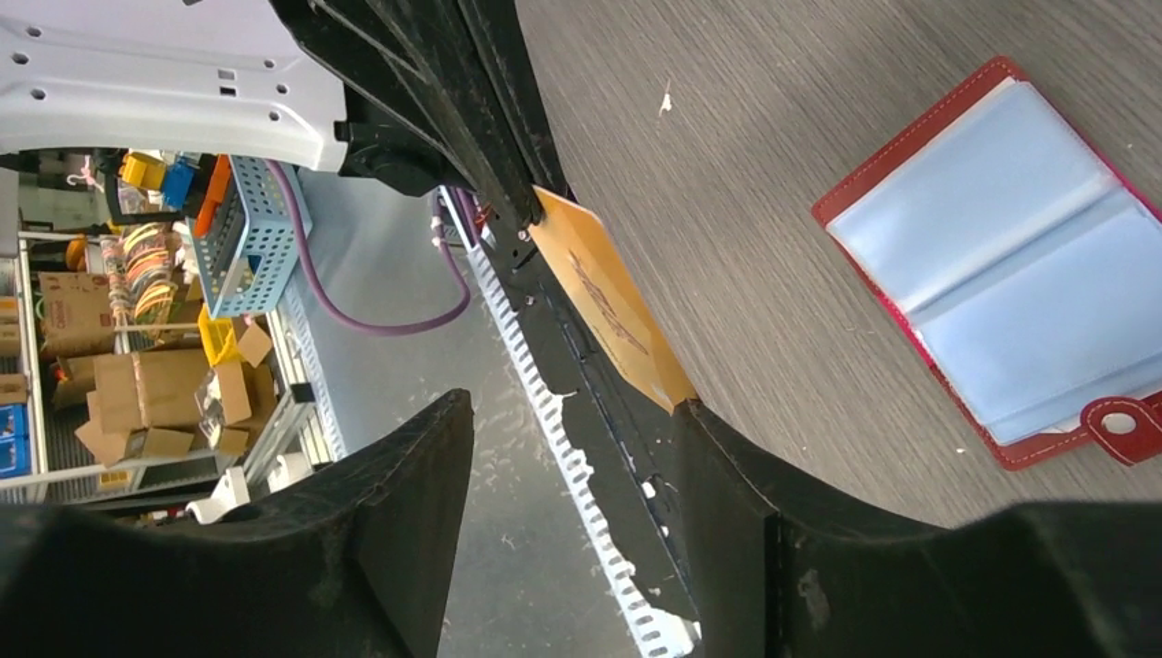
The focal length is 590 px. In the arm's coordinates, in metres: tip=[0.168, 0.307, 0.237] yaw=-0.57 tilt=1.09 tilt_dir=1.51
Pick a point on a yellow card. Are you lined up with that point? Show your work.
Yellow card: pixel (570, 236)
Where the gripper would land if lowered straight down: (868, 365)
Offset right in the image ≈ 0.012 m, ignoring height (the point only appears left of the landing spot because of the viewpoint)
Offset up in the image ≈ 0.037 m
Image right, in the arm's axes = (cos(yaw), sin(yaw)) = (cos(-0.57), sin(-0.57)) = (0.842, -0.540)
Image up, in the arm's axes = (-sin(yaw), cos(yaw)) = (0.540, 0.842)
Move = offset right × image right + offset up × image up = 0.012 × (0.842, -0.540) + 0.037 × (0.540, 0.842) = (0.030, 0.025) m
Target = tip + move = (0.168, 0.307) + (0.030, 0.025) = (0.198, 0.332) m
Distance to move = √(0.030² + 0.025²) = 0.039 m
Lined up (within 0.02 m)? 0.039 ≥ 0.02, so no
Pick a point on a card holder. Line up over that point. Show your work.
Card holder: pixel (990, 226)
Where the gripper would land if lowered straight down: (868, 365)
Offset right in the image ≈ 0.057 m
Offset up in the image ≈ 0.065 m
Image right, in the arm's axes = (cos(yaw), sin(yaw)) = (cos(-0.57), sin(-0.57)) = (0.842, -0.540)
Image up, in the arm's axes = (-sin(yaw), cos(yaw)) = (0.540, 0.842)
Move = offset right × image right + offset up × image up = 0.057 × (0.842, -0.540) + 0.065 × (0.540, 0.842) = (0.083, 0.024) m
Target = tip + move = (0.168, 0.307) + (0.083, 0.024) = (0.251, 0.331) m
Distance to move = √(0.083² + 0.024²) = 0.086 m
Lined up before moving (within 0.02 m)? 0.086 ≥ 0.02, so no
